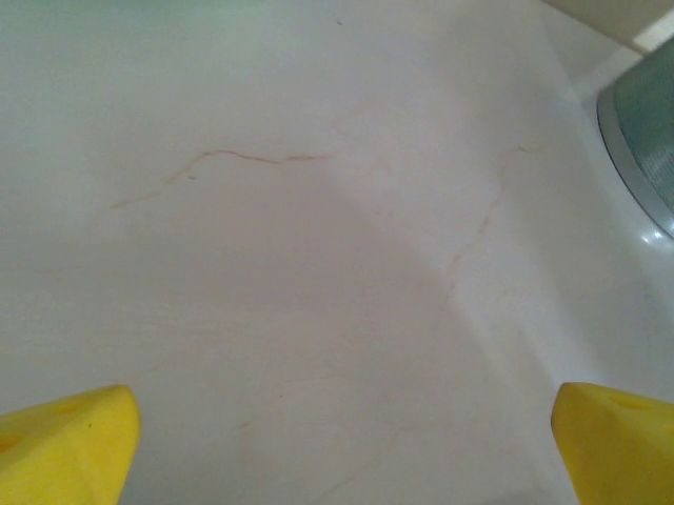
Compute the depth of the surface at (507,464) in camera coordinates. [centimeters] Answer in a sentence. In camera coordinates, the surface at (507,464) has a depth of 22.1 centimeters.
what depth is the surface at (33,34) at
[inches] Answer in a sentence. Along the camera's viewing axis, the surface at (33,34) is 7.4 inches out.
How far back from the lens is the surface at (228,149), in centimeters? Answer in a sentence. The estimated depth of the surface at (228,149) from the camera is 21.2 centimeters.
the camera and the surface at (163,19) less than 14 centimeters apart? No.
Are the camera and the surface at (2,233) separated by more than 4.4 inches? Yes.
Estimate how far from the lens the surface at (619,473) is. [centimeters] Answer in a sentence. In camera coordinates, the surface at (619,473) has a depth of 7.2 centimeters.
